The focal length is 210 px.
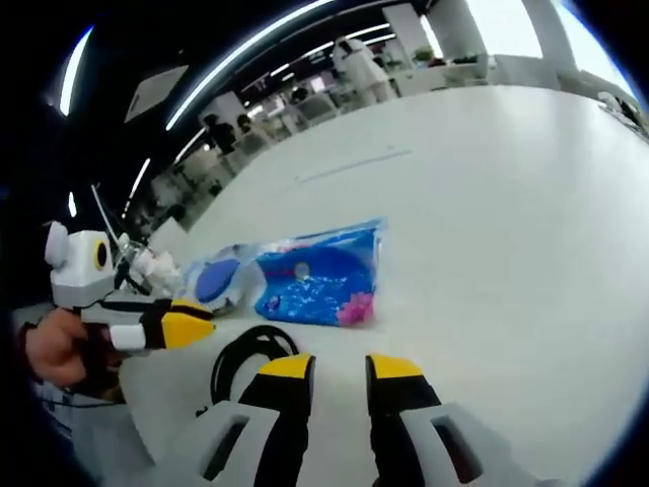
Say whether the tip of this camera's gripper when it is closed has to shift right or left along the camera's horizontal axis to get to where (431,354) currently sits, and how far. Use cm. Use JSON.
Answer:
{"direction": "right", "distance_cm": 5.1}

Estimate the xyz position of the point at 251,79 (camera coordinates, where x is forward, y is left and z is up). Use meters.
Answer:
(2.529, 1.368, 2.900)

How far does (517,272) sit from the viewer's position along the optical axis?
4.56 inches

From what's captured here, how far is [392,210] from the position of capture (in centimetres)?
22.6

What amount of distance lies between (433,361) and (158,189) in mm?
4880

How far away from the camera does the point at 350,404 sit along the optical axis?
0.378ft

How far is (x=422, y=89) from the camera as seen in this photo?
2086 mm

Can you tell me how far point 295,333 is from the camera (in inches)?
6.86

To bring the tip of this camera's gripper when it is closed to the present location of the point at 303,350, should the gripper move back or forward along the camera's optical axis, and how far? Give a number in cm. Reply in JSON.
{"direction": "forward", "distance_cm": 3.2}

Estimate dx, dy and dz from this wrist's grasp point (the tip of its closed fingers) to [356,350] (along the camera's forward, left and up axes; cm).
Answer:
(1.4, -0.5, -1.5)

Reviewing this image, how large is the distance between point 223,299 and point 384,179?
25.6 centimetres

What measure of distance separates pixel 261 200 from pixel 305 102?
230.7 centimetres

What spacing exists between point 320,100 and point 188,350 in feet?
8.579

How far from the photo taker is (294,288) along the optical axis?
0.202m

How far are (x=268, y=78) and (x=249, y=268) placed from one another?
11.449 ft

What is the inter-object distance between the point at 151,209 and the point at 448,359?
488.2cm

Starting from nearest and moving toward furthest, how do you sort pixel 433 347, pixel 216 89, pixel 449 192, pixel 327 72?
pixel 433 347 < pixel 449 192 < pixel 327 72 < pixel 216 89

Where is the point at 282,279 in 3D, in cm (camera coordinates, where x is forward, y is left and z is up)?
(21.4, 5.2, -2.8)

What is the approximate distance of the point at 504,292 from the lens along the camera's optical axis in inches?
4.49

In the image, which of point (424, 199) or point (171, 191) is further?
point (171, 191)

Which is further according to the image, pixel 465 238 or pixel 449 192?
pixel 449 192

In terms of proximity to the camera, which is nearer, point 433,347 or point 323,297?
point 433,347

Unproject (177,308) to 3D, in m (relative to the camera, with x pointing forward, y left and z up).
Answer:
(0.158, 0.146, -0.053)

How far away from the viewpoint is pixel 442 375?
0.103 meters

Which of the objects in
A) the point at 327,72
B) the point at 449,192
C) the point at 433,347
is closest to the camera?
the point at 433,347

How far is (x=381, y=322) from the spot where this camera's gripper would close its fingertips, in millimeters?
32

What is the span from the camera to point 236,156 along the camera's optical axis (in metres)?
2.614
